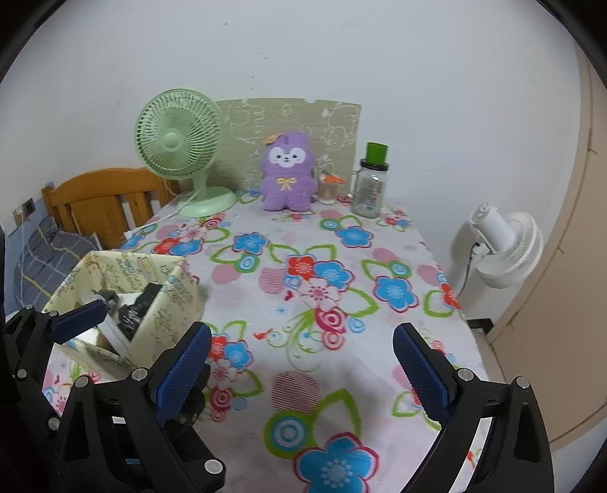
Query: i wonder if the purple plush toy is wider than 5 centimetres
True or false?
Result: True
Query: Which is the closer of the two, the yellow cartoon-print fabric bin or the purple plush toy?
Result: The yellow cartoon-print fabric bin
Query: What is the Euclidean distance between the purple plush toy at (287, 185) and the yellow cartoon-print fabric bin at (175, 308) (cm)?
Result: Approximately 40.3 centimetres
